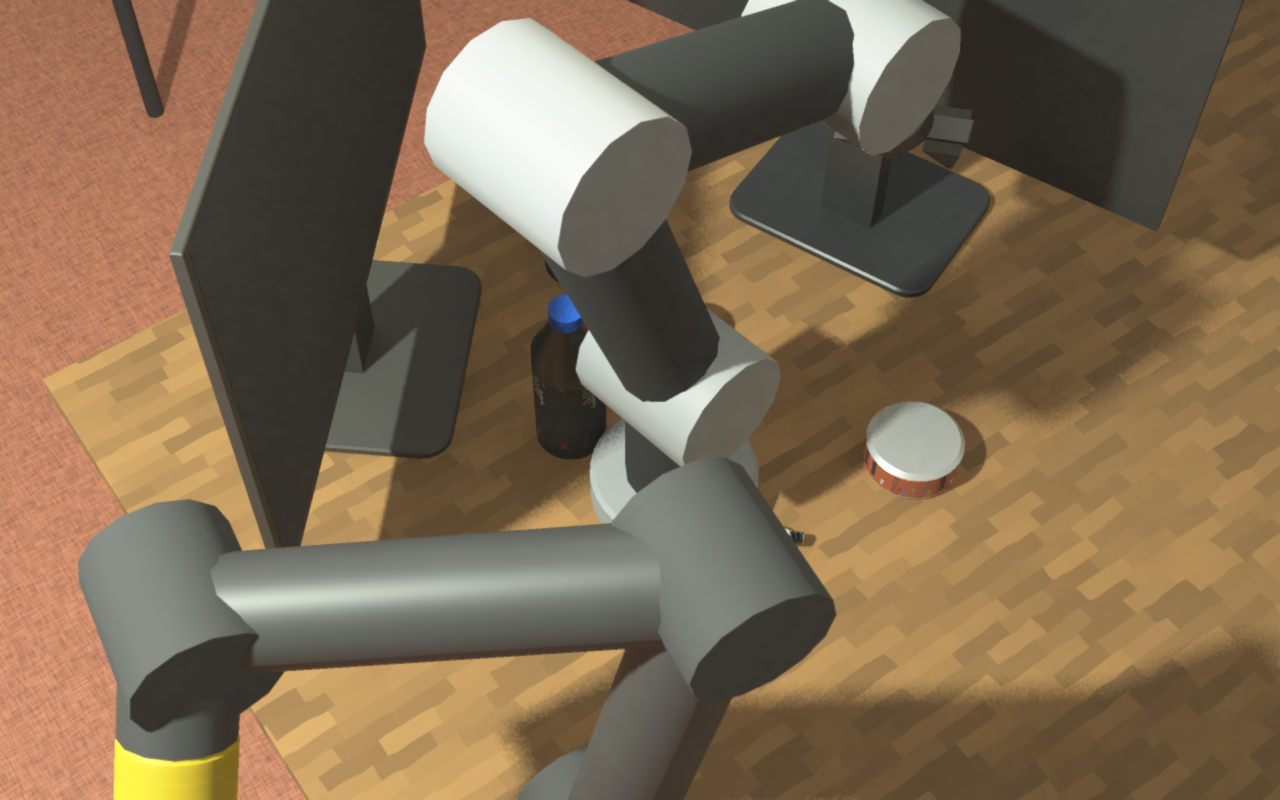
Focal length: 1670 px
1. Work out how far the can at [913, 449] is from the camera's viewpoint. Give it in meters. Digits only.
1.43
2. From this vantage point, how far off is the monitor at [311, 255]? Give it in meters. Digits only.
1.25
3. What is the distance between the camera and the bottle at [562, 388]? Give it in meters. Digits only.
1.38
